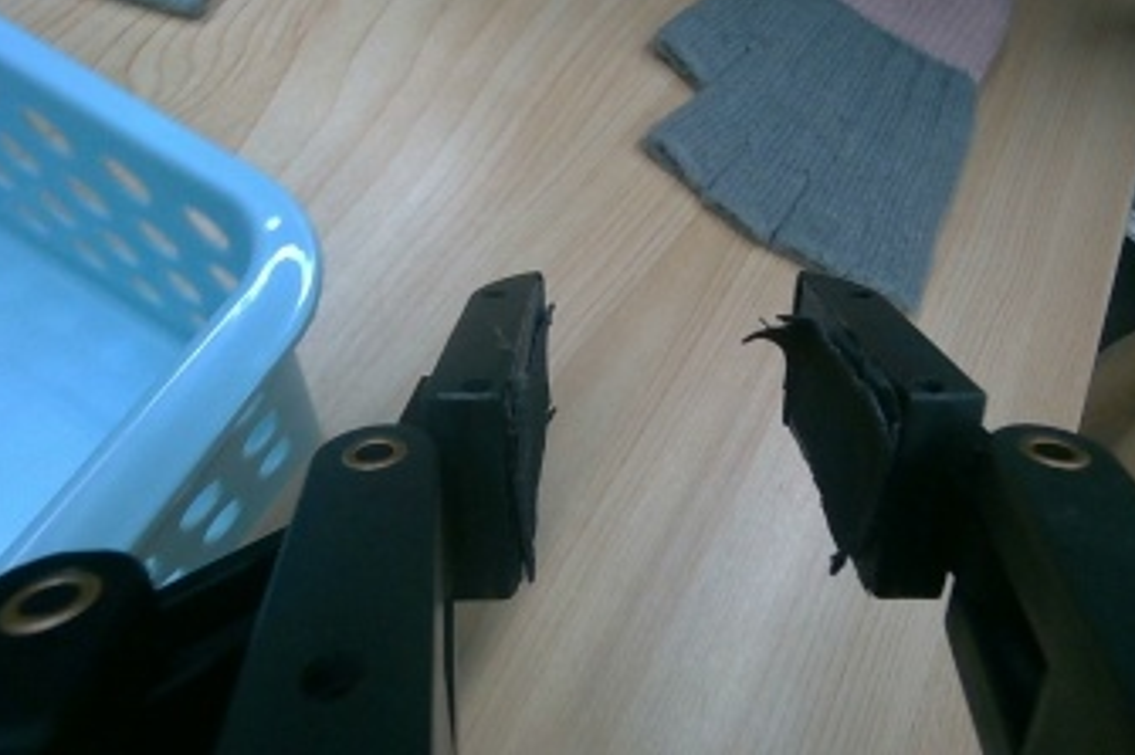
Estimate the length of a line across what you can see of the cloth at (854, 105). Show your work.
Real size ≈ 11.2 cm
Edge pixels: (655, 41), (968, 142)
Apparent size = √((968 - 655)² + (142 - 41)²) = 329 px
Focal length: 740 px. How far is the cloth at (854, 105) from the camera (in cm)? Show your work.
Depth = focal length × real size / apparent size = 740 × 11.2 / 329 = 25.2 cm
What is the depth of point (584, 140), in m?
0.224
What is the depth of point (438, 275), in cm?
19.5
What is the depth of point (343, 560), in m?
0.060
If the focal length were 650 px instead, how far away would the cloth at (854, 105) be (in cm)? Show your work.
Depth = focal length × real size / apparent size = 650 × 11.2 / 329 = 22.1 cm
